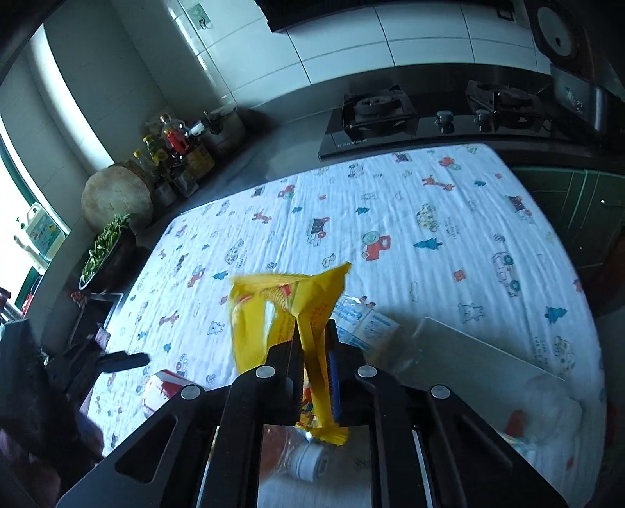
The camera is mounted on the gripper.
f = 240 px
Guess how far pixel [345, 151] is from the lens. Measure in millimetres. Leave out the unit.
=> 482
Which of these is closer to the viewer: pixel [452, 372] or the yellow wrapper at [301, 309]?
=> yellow wrapper at [301, 309]
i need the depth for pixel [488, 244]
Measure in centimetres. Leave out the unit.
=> 21.2
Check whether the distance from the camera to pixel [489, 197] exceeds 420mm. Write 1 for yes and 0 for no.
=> 0
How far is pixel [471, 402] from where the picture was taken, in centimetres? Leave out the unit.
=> 13.4
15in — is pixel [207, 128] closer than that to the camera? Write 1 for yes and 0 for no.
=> 0
